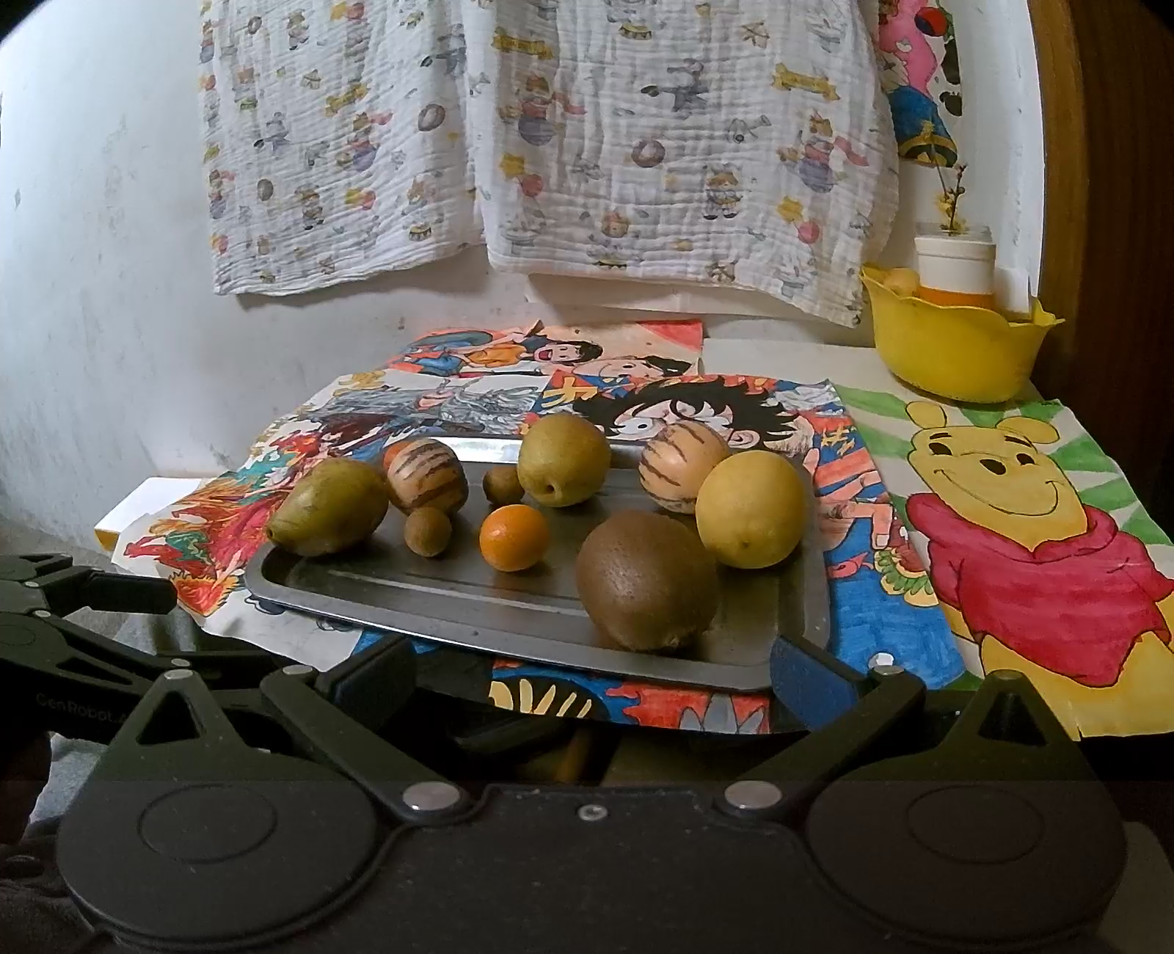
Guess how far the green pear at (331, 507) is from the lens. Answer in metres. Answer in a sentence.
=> The camera is separated from the green pear at (331, 507) by 0.279 metres.
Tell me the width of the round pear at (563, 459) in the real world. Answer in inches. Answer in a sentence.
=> The real width of the round pear at (563, 459) is roughly 2.0 inches.
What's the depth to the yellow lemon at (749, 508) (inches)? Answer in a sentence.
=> From where the picture was taken, the yellow lemon at (749, 508) is about 9.6 inches away.
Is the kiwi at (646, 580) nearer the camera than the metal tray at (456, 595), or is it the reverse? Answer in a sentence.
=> Looking at the kiwi at (646, 580) and the metal tray at (456, 595), the camera sits closer to the kiwi.
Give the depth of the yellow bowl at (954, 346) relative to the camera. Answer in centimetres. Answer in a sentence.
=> The camera is separated from the yellow bowl at (954, 346) by 38.4 centimetres.
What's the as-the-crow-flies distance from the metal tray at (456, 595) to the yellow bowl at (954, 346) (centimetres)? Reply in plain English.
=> Straight-line distance, the metal tray at (456, 595) to the yellow bowl at (954, 346): 43.8 centimetres.
